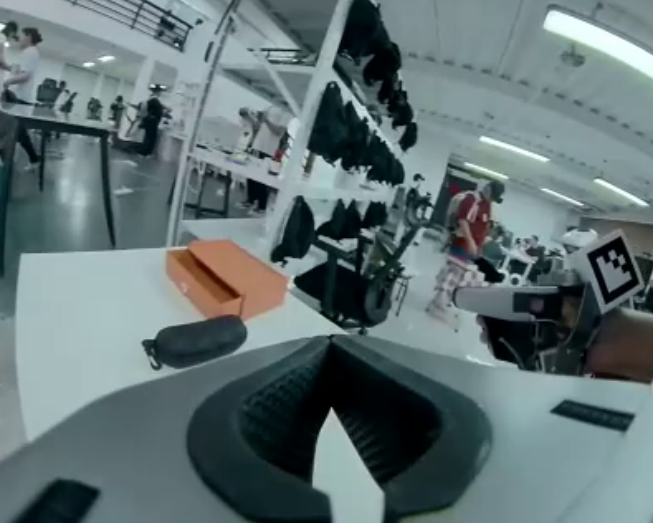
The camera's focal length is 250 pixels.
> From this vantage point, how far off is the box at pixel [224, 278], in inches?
The box at pixel [224, 278] sits about 20.9 in away.
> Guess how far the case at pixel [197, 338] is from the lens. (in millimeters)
About 371 mm.
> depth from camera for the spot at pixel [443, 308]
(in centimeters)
It's 275.7 cm away.
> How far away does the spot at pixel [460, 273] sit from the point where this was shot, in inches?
Its depth is about 92.9 in.
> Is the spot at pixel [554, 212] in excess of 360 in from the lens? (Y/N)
N
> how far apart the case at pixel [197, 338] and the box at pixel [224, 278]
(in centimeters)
18.3 cm
